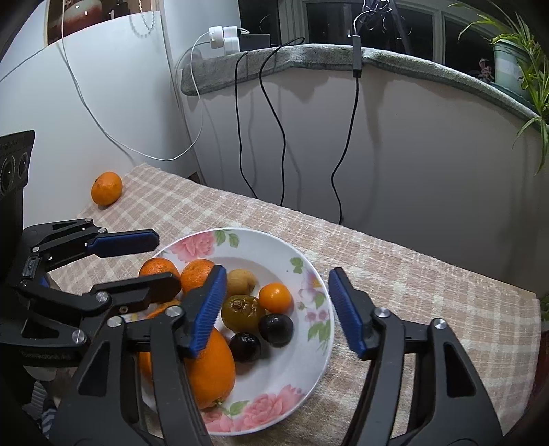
Checking the floral white plate at pixel (309,347) against the brown longan at pixel (241,280), the one with less depth is the floral white plate.
Of the point at (343,128) and the greenish fruit at pixel (242,312), the one nearer the lens is the greenish fruit at pixel (242,312).
Judging by eye, the small orange fruit at pixel (275,297) is 14.0 cm from the camera.
Measured from the camera, the point at (160,217) is 26.8 cm away.
